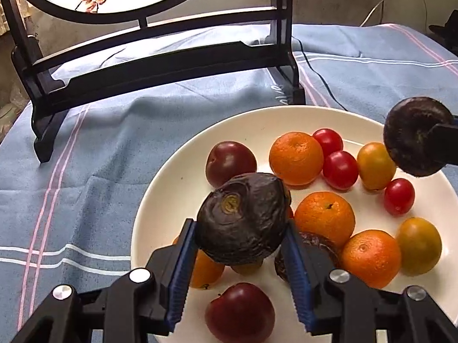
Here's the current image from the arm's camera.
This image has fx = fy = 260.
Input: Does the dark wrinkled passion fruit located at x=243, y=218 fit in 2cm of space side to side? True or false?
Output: false
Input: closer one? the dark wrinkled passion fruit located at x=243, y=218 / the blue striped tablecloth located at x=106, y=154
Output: dark wrinkled passion fruit
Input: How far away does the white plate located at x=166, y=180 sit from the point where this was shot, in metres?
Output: 0.205
